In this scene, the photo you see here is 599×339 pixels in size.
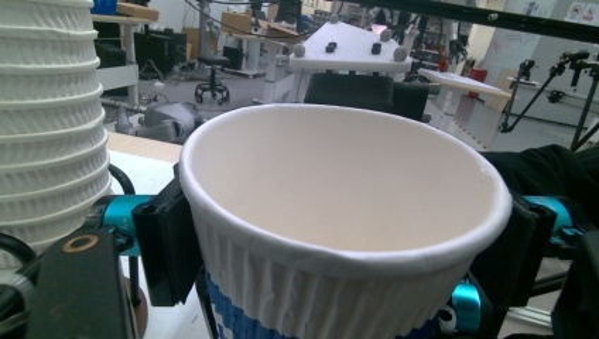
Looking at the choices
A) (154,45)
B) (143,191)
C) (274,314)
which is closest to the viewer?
(274,314)

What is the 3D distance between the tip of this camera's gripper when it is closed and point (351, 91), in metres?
0.050

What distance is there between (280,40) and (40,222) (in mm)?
2495

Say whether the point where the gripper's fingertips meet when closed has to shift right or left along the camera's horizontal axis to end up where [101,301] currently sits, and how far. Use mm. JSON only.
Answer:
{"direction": "left", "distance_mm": 43}

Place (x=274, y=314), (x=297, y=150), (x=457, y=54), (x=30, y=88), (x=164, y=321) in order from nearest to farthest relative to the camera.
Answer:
(x=274, y=314) → (x=297, y=150) → (x=30, y=88) → (x=164, y=321) → (x=457, y=54)

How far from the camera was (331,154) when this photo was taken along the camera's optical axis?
98mm

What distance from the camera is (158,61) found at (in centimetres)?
357.1

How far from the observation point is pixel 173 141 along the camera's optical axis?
1865 millimetres

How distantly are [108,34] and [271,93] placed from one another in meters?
1.371

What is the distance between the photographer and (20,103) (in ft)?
0.433

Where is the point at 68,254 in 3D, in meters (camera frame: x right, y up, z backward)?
(-0.046, -0.017, -0.060)

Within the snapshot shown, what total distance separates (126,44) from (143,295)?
8.770 feet

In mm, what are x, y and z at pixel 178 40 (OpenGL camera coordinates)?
(-1550, 1654, -3907)

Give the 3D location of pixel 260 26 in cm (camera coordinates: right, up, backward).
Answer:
(-32.2, 118.2, -252.2)

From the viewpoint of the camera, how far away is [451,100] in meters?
2.586

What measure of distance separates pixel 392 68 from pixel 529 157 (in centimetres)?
26.4

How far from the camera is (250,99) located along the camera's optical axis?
3375 mm

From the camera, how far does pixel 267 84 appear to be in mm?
2731

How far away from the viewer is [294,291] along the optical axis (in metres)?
0.058

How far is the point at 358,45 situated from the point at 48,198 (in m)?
0.170

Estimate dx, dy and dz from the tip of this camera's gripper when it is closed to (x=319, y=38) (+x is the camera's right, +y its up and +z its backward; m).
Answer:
(0.000, 0.070, -0.032)

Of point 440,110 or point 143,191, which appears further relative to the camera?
point 440,110

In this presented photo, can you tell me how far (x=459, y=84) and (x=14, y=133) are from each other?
9.022 feet

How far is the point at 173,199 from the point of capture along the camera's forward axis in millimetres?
76

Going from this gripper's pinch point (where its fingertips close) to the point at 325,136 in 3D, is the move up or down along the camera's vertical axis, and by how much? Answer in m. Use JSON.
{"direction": "up", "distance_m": 0.018}

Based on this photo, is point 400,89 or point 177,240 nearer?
point 177,240

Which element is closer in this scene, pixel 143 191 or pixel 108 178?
pixel 108 178
